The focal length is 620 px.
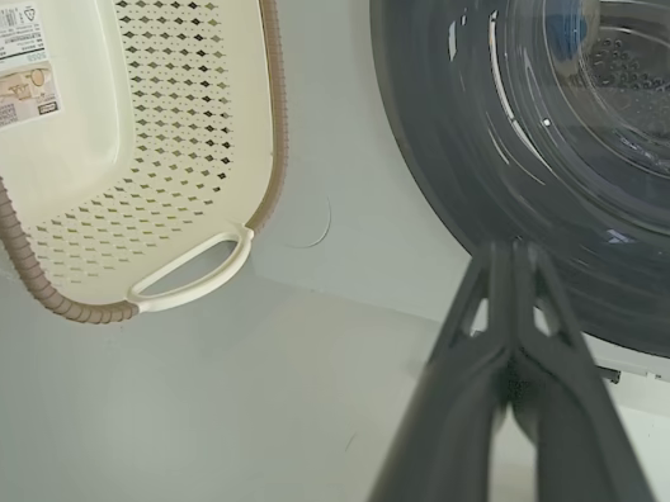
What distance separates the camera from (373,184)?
1.738 ft

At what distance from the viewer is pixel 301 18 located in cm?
48.2

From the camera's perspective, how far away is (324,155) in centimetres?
53.6

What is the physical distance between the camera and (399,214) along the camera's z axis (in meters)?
0.53
